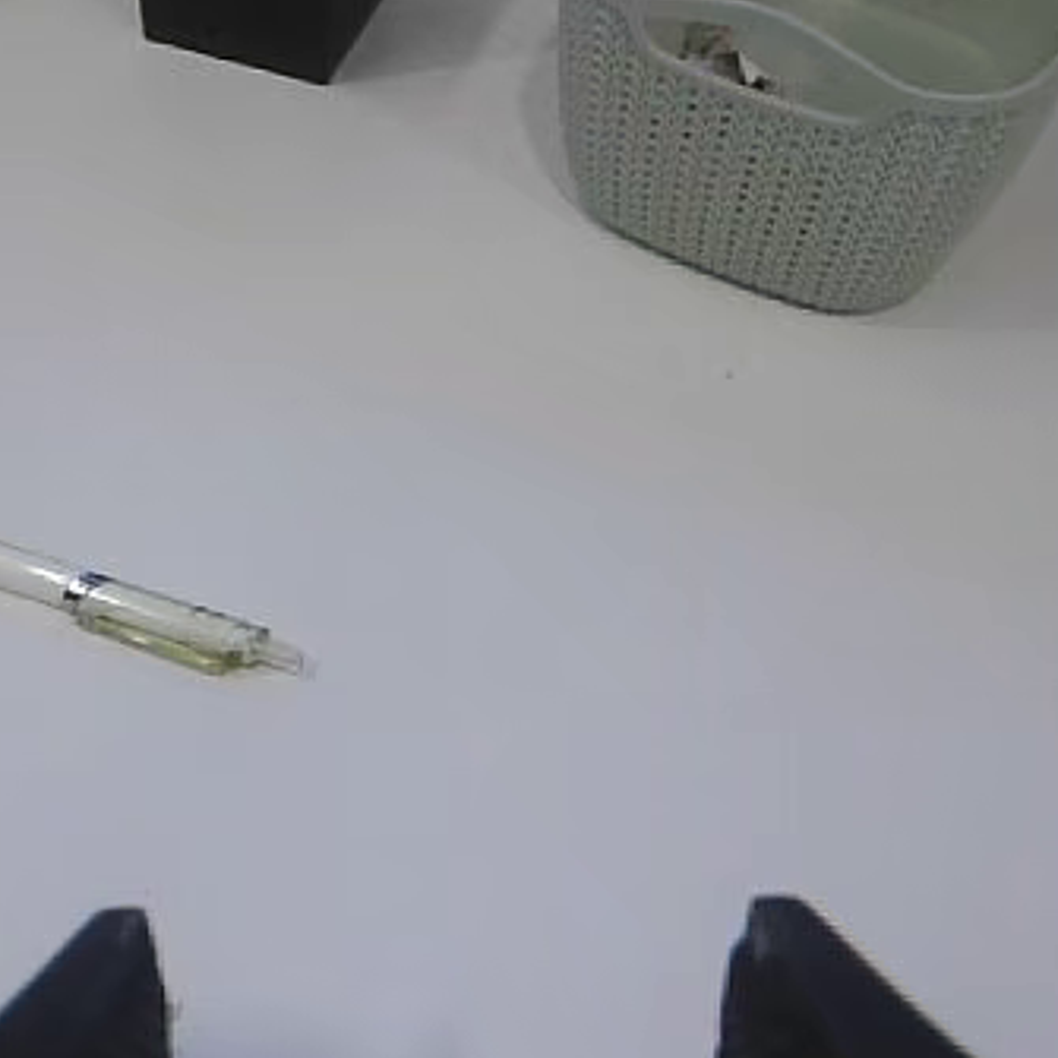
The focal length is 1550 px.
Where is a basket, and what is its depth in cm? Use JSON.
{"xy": [914, 48], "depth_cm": 58.9}
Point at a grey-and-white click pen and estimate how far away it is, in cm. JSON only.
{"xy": [200, 636], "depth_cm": 39.9}
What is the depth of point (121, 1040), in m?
0.101
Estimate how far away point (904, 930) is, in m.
0.372
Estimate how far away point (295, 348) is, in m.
0.475
